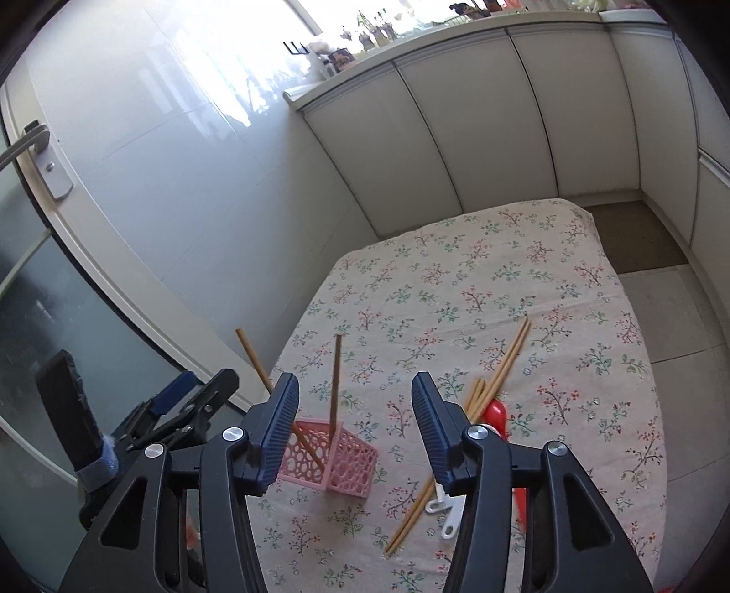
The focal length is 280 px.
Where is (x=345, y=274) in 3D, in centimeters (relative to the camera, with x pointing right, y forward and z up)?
(-2.7, 65.3, 7.8)

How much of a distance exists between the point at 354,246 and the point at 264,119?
22.83 inches

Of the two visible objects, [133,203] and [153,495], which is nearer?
[153,495]

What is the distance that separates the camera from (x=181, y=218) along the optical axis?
50.0cm

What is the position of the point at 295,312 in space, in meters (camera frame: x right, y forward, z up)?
(-0.170, 0.768, -0.011)

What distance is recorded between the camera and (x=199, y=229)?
53.9 centimetres

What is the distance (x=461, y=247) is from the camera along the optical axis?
1.671ft

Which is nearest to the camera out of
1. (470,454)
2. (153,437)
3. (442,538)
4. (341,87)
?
(470,454)

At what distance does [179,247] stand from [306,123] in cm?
71.1

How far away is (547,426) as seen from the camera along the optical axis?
0.771 feet

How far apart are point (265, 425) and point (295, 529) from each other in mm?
335

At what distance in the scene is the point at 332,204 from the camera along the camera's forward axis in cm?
96.8

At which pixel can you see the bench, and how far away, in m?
(502, 283), 0.406 m

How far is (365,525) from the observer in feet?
0.850

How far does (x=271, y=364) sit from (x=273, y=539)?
44.6 cm

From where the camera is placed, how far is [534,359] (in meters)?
0.294

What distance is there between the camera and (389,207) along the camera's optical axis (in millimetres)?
1083

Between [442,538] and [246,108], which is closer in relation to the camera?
[442,538]
